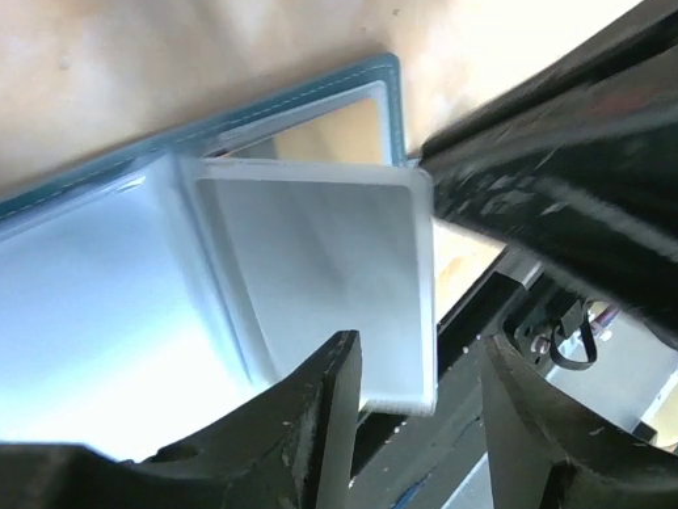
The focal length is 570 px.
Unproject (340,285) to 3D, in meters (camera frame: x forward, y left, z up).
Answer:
(0.150, -0.001, -0.008)

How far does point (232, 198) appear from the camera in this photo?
0.482 ft

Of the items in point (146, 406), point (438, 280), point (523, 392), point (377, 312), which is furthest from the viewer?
point (438, 280)

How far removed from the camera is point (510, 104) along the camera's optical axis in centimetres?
11.5

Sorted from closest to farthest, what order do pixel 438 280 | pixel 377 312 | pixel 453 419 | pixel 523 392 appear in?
1. pixel 523 392
2. pixel 377 312
3. pixel 438 280
4. pixel 453 419

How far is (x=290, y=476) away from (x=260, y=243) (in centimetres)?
8.8

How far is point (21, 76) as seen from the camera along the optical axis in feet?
0.40

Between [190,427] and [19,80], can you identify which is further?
[190,427]

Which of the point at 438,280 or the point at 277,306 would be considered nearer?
the point at 277,306

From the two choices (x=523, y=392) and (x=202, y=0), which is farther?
(x=202, y=0)

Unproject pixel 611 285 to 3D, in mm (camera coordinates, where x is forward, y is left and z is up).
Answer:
(116, -59, -7)

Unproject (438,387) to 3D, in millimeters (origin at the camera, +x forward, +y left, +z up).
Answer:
(295, -53, -71)

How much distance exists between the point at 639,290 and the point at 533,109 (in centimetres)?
4.4

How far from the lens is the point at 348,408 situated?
0.12 metres

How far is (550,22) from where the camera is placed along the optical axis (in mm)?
219

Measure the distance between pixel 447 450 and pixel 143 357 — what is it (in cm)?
22.4

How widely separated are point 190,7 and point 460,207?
3.02 inches

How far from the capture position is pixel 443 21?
18.5 cm

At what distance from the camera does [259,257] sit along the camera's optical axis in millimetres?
157

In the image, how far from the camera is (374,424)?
0.28 m

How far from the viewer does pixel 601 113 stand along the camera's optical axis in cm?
9.2

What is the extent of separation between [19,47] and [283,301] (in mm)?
82

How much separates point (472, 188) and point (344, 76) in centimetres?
6.4
